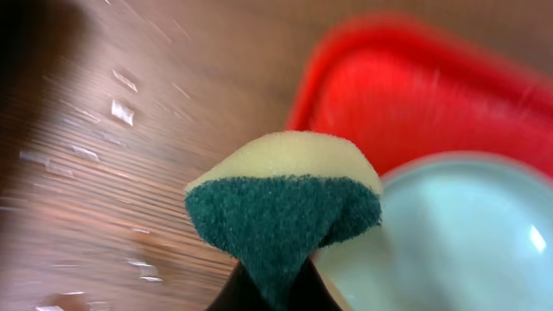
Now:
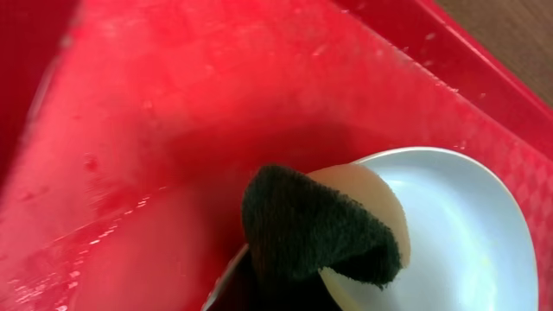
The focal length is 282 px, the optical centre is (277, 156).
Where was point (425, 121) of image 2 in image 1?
[525, 158]
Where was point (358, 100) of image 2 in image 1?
[467, 146]
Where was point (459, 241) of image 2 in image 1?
out of view
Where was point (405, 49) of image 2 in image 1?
[501, 110]
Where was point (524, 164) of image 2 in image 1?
out of view
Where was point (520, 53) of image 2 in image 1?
out of view
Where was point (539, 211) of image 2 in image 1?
out of view
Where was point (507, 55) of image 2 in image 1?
out of view
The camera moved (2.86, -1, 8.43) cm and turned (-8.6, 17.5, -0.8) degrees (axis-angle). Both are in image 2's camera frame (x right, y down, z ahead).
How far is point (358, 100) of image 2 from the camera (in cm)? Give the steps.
Match in image 1: (467, 146)
Lens distortion: small
With the camera's turn undone = (467, 146) rotated by (8.6, -17.5, 0.8) degrees = (362, 109)
Shift in y = 109 − 100 = 9 px, too small to triangulate
Depth ≈ 11.7 cm
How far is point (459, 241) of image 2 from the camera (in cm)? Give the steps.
Match in image 1: out of view, so can't triangulate
Depth ≈ 13.4 cm
